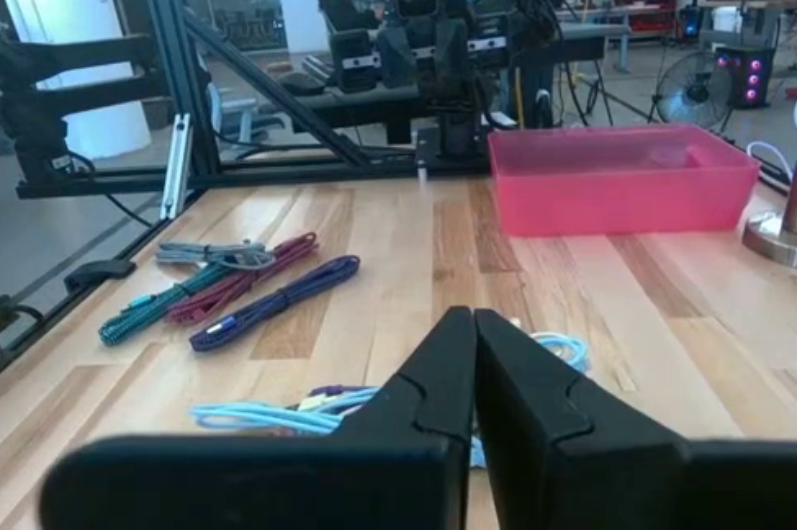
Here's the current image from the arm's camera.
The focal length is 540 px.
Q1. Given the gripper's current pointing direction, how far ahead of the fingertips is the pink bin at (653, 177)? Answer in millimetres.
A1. 383 mm.

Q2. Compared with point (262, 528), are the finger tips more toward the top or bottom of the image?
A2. Top.

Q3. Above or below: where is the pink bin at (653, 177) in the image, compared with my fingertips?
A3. Above.

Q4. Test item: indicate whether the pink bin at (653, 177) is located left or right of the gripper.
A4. Right.

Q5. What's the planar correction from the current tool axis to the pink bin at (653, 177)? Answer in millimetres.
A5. 201 mm right / 62 mm down.

